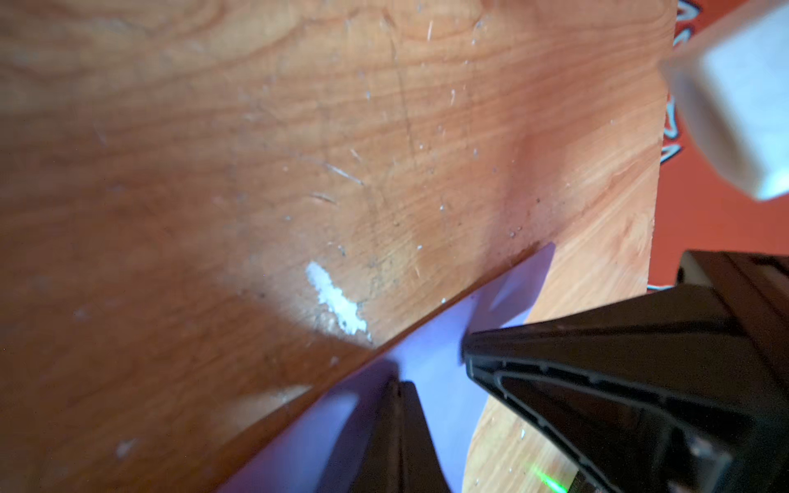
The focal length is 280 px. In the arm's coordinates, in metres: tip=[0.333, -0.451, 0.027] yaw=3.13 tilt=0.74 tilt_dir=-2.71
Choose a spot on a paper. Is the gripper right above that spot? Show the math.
Paper: at (431, 362)
Going straight down, the gripper lands at: (390, 389)
Gap right in the image ≈ 0.020 m
Gap up in the image ≈ 0.001 m
Image right, in the arm's axes = (cos(yaw), sin(yaw)) = (cos(3.13), sin(3.13)) = (-1.000, 0.012)
Image up, in the arm's axes = (-sin(yaw), cos(yaw)) = (-0.012, -1.000)
Move = gap right × image right + gap up × image up = 0.020 × (-1.000, 0.012) + 0.001 × (-0.012, -1.000) = (-0.020, -0.001) m
Target = tip + move = (0.333, -0.451) + (-0.020, -0.001) = (0.313, -0.452) m
Length of the move = √((-0.020)² + (-0.001)²) = 0.02002 m
Lined up (within 0.02 m)? 0.02002 ≥ 0.02, so no
